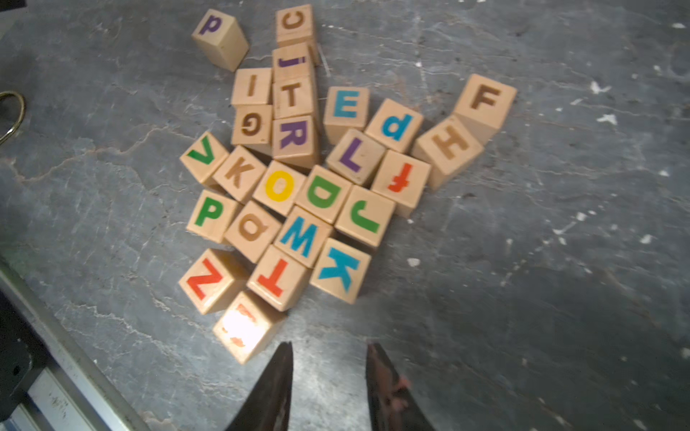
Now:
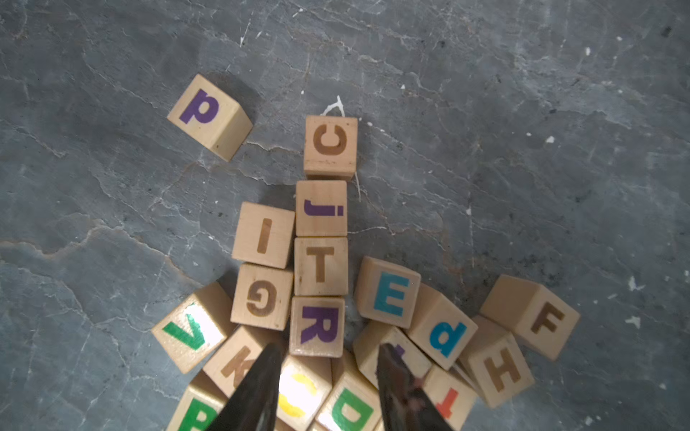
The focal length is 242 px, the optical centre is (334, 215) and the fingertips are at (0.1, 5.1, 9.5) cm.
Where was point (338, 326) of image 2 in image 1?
[307, 133]
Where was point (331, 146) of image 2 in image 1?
[294, 23]
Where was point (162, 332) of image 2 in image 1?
[186, 157]
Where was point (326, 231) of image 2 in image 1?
[294, 74]
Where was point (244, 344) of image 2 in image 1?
[240, 155]
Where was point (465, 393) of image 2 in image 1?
[419, 165]
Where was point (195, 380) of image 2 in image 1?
[207, 186]
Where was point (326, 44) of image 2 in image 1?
out of view
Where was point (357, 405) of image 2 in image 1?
[327, 186]
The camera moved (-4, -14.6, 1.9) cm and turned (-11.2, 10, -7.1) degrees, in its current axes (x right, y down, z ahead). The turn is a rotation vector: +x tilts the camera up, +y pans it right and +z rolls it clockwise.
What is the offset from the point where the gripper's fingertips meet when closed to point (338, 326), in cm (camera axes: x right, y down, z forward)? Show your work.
Same point in image 1: (307, 133)
Lens distortion: small
Without the rotation = (307, 133) rotated by (11.2, -10, 7.1) degrees = (273, 66)
Parallax in y = 66 - 326 = -260 px
Pixels from centre = 66 - 215 = -149 px
Depth = (focal length × move down - pixels from centre × move ahead) / parallax = (242 × (-14.6) - (-149) × 1.9) / (-260) = (-3533.2 - (-283.1)) / (-260) = -3250.1 / (-260) = 12.5 cm
Right of the camera ≈ 0.2 cm
Down from the camera ≈ 5.3 cm
Offset = (right, down, depth) - fingertips = (0.2, 5.3, 12.5) - (0.1, 5.1, 9.5) = (0.1, 0.2, 3.0) cm
Is that point where the fingertips would close? no
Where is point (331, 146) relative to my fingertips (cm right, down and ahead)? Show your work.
Same point in image 1: (294, 23)
Lens distortion: small
Without the rotation = (294, 23) rotated by (11.2, -10, 7.1) degrees = (269, -89)
Parallax in y = -89 - 146 = -235 px
Pixels from centre = -89 - 215 = -304 px
Depth = (focal length × move down - pixels from centre × move ahead) / parallax = (242 × (-14.6) - (-304) × 1.9) / (-235) = (-3533.2 - (-577.6)) / (-235) = -2955.6 / (-235) = 12.6 cm
Right of the camera ≈ -0.1 cm
Down from the camera ≈ -3.4 cm
Offset = (right, down, depth) - fingertips = (-0.1, -3.4, 12.6) - (0.1, 5.1, 9.5) = (-0.2, -8.5, 3.1) cm
Is that point where the fingertips would close? no
